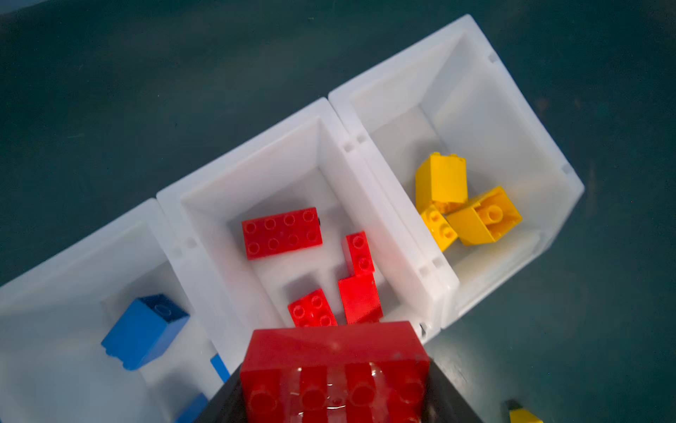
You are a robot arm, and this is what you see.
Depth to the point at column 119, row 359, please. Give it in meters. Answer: 0.171
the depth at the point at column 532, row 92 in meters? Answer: 0.249
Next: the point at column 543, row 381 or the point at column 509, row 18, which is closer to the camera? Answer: point at column 543, row 381
